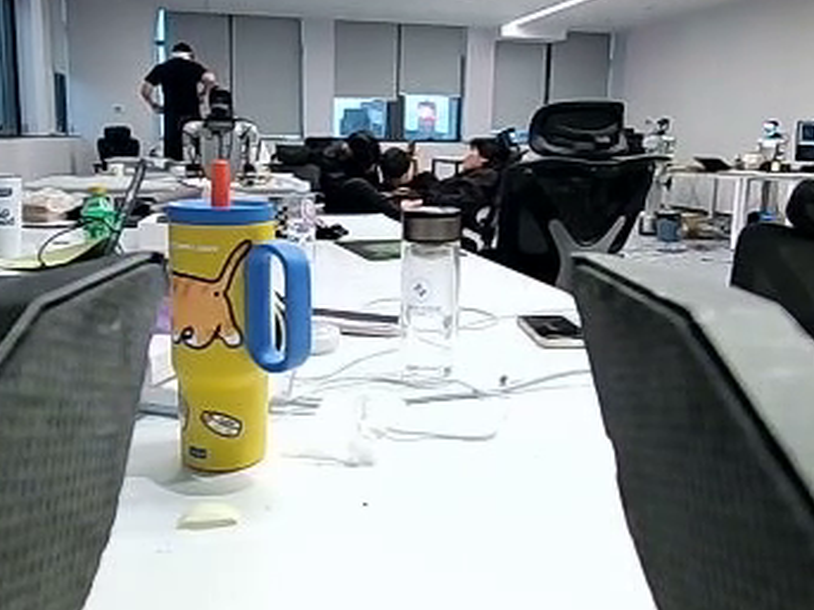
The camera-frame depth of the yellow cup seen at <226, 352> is 55 cm.
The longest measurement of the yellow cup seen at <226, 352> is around 21 cm.
